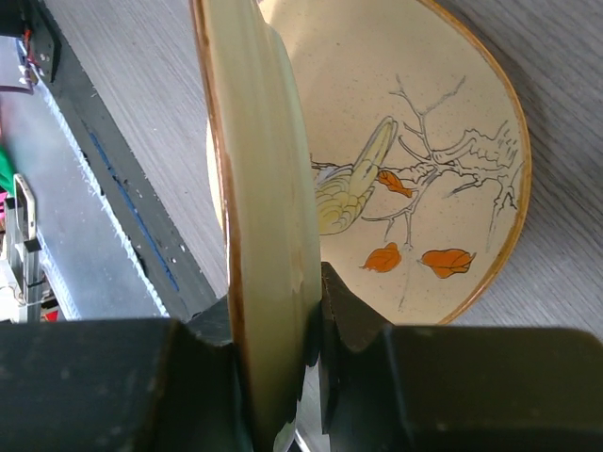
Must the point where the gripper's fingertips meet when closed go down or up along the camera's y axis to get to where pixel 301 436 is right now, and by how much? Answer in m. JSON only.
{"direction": "down", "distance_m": 0.167}

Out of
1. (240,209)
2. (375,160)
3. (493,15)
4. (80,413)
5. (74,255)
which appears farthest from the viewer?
(74,255)

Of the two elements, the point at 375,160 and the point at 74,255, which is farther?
the point at 74,255

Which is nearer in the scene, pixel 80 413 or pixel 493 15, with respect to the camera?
pixel 80 413

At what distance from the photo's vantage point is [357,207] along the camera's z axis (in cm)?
21.2

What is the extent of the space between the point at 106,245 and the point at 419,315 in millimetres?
470

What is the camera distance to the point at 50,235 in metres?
0.71

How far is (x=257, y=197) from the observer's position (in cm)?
6.6

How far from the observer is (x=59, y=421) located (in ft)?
0.10

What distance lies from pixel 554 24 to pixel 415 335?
0.16 m

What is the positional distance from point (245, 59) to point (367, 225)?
15.4cm

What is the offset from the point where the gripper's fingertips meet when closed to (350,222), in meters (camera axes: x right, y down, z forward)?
(0.031, -0.020, 0.069)

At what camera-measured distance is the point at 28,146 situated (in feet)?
2.17

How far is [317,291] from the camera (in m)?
0.10

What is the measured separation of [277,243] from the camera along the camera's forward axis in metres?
0.07

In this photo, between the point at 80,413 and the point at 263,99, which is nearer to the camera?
the point at 80,413

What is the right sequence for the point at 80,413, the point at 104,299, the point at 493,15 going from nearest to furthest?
the point at 80,413, the point at 493,15, the point at 104,299

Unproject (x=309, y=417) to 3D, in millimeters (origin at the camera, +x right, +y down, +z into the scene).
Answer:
(5, 160, 306)

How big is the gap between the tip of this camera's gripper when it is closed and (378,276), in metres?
0.08

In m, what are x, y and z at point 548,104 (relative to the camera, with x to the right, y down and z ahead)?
(0.100, -0.050, 0.149)

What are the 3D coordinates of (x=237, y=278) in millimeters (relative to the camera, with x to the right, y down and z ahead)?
(-11, 9, 65)

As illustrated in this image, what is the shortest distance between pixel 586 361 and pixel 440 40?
145 mm

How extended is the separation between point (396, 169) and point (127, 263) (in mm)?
410

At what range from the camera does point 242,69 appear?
0.216 ft

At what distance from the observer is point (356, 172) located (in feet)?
0.68

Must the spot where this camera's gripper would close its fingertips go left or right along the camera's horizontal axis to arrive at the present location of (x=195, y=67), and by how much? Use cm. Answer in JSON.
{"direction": "left", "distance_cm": 8.3}
